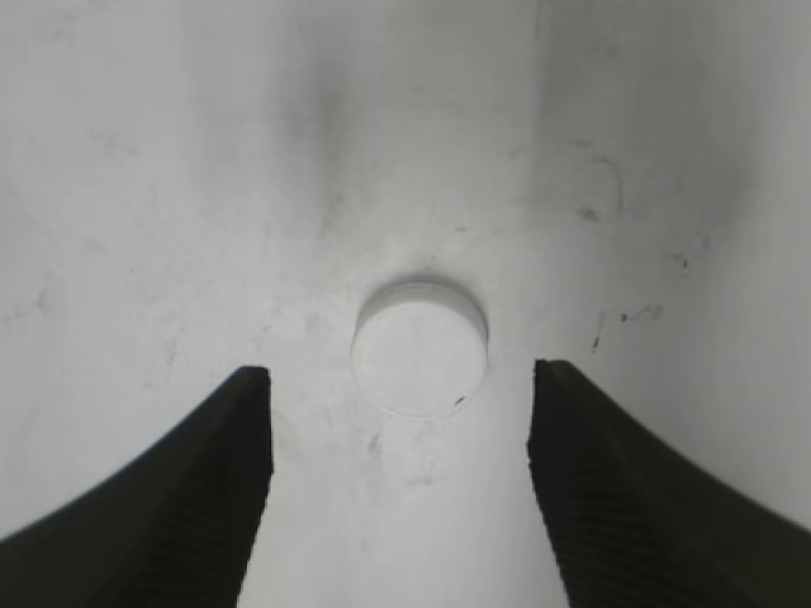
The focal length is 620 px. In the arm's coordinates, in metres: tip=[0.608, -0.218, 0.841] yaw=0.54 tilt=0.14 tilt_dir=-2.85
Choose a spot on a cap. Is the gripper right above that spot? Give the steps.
Cap: at (420, 348)
Spot straight below the gripper: (424, 302)
Offset right in the picture ~ -0.001 m
Offset up in the picture ~ -0.013 m
Picture right, in the arm's axes = (cos(yaw), sin(yaw)) = (cos(0.54), sin(0.54)) = (0.858, 0.514)
Picture up, in the arm's axes = (-sin(yaw), cos(yaw)) = (-0.514, 0.858)
Move = offset right * picture right + offset up * picture up = -0.001 * (0.858, 0.514) + (-0.013) * (-0.514, 0.858) = (0.006, -0.012) m
Target = tip + move = (0.608, -0.218) + (0.006, -0.012) = (0.614, -0.230) m
Length of the move = sqrt(0.006**2 + (-0.012)**2) = 0.013 m
Lined up (within 0.02 m)? 0.013 < 0.02, so yes
